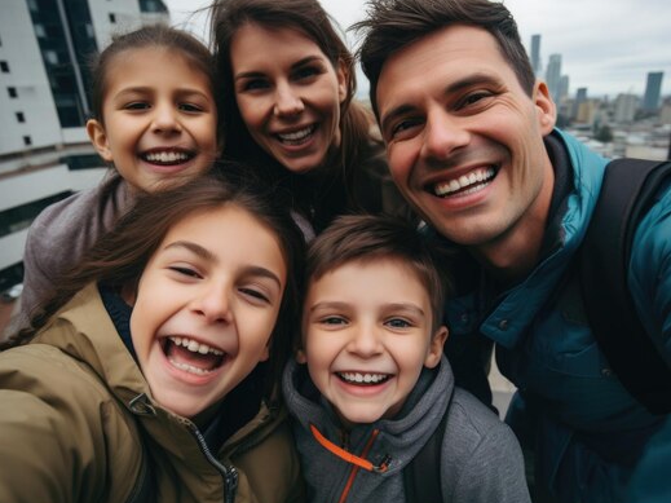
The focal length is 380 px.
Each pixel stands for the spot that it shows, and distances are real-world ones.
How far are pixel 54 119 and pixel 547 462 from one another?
36978mm

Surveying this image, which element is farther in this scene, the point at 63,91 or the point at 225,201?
the point at 63,91

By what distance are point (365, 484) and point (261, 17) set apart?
2.31m

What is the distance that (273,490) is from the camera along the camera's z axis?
154 cm

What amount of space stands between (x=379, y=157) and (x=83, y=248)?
1.88 m

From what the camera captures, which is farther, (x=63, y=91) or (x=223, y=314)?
(x=63, y=91)

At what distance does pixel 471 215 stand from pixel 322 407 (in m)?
1.07

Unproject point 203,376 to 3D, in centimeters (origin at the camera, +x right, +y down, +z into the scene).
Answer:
(-49, 46, 140)

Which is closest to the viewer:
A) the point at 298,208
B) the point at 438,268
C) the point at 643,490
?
the point at 643,490

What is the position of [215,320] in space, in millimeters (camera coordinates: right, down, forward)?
(-444, 253, 1406)

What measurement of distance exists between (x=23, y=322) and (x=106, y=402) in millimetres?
1328

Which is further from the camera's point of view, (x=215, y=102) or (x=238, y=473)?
(x=215, y=102)

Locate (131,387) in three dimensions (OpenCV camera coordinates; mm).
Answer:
(-669, 444, 1245)

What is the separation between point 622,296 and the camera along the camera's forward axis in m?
1.37

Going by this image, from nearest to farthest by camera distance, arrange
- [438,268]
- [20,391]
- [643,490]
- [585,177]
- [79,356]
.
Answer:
[643,490] < [20,391] < [79,356] < [585,177] < [438,268]

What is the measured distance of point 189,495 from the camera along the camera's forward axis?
4.63ft

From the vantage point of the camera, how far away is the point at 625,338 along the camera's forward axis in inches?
55.3

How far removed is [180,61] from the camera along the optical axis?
6.81 feet

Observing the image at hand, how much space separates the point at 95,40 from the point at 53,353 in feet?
127

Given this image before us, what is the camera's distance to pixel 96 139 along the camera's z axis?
2336 mm

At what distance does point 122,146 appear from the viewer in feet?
6.68

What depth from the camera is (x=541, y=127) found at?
1.86 meters

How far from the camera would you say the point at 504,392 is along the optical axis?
13.1ft
